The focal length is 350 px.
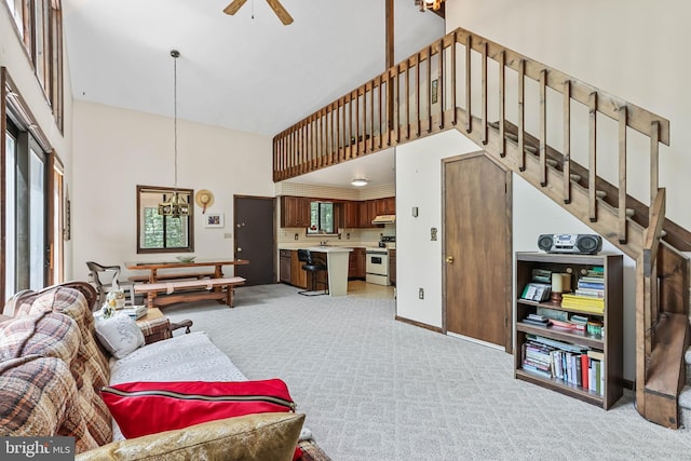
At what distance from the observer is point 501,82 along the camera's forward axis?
3.38 m

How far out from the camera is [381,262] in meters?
8.18

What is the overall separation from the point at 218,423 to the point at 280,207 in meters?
7.67

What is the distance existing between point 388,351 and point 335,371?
2.48ft

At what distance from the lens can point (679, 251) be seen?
278cm

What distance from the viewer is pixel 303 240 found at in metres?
8.73

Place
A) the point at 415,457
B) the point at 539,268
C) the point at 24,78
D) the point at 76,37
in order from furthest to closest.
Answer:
the point at 76,37 → the point at 539,268 → the point at 24,78 → the point at 415,457

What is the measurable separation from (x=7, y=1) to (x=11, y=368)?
7.56 feet

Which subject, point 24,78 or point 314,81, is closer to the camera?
point 24,78

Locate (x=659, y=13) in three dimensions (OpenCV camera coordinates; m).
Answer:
(2.78, -1.93, 3.06)

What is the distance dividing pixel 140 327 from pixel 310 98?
5.49 metres

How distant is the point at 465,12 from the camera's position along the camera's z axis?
5.00 m

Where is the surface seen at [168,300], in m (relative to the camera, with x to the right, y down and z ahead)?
(-2.66, 1.06, 5.21)

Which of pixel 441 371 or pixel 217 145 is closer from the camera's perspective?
pixel 441 371

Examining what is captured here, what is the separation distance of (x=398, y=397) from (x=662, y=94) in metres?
3.48

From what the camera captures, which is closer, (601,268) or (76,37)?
(601,268)

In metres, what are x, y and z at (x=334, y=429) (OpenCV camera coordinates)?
(-0.07, 1.26, 2.19)

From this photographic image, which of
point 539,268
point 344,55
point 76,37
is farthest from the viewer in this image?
point 344,55

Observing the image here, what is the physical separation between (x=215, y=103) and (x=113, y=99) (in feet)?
5.67

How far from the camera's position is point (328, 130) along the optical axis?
22.5 ft

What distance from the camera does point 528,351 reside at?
2.92 meters

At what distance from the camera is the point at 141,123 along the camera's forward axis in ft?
22.1

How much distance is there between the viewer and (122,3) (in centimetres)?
442
